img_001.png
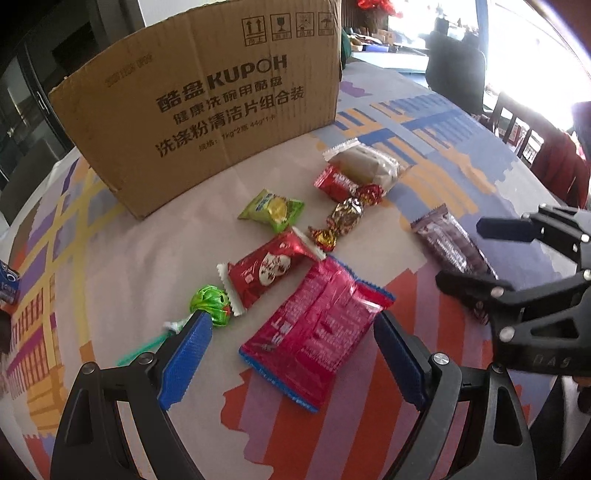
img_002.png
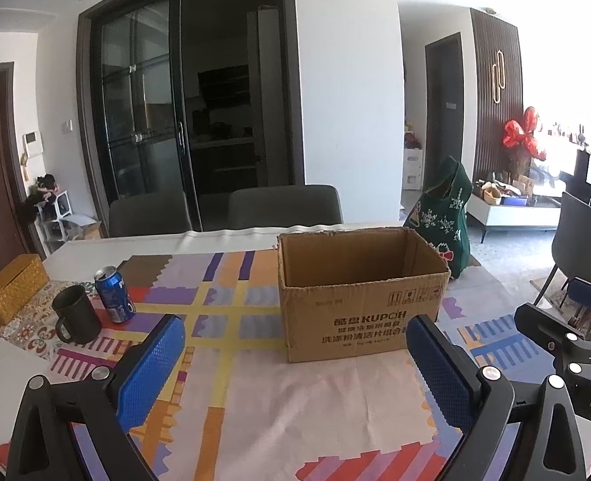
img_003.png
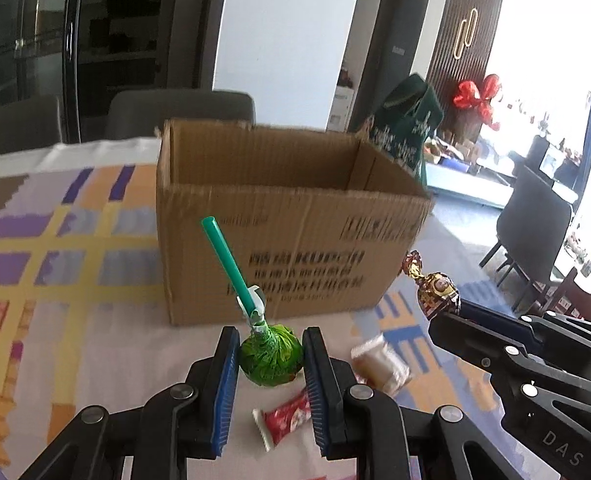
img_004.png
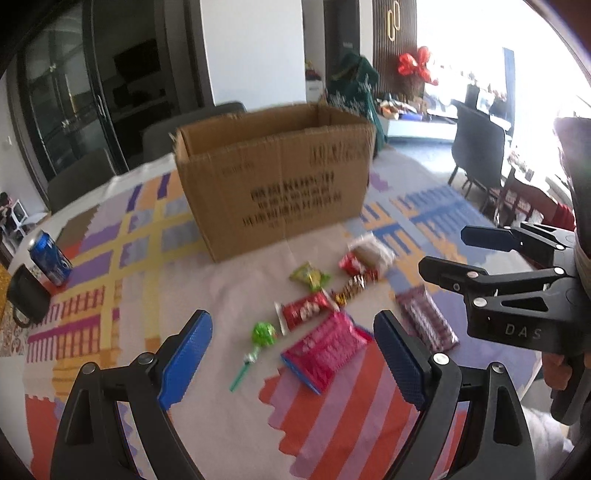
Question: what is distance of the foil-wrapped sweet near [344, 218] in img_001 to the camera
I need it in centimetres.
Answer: 14.4

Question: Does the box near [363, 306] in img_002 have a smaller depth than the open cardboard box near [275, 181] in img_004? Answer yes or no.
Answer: no

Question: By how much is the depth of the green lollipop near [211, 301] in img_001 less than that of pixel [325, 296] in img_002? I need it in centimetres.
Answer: 20.1

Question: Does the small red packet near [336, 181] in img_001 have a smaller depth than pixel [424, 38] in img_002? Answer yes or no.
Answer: yes

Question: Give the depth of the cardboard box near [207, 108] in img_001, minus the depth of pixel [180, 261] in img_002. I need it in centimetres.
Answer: -54.7

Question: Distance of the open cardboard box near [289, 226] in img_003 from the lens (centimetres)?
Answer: 21.6

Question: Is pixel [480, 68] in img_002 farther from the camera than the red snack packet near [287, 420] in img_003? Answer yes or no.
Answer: yes

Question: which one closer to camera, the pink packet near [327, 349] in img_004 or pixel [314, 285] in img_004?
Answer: pink packet near [327, 349] in img_004

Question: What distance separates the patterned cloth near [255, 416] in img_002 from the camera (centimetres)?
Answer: 30.3

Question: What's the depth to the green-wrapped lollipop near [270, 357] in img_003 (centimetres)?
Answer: 10.2

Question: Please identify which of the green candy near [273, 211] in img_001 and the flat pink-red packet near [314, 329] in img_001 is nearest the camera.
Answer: flat pink-red packet

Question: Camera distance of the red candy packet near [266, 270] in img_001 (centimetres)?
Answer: 12.8

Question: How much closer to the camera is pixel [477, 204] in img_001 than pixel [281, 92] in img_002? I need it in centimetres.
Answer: 126.1

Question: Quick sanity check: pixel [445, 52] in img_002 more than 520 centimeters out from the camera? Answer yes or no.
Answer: no

